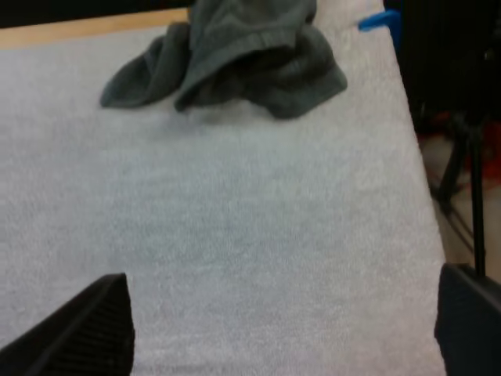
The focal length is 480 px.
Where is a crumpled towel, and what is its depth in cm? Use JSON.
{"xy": [235, 55], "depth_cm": 51.4}
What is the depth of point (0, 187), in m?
0.556
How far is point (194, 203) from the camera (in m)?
0.521
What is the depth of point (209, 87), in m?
0.550
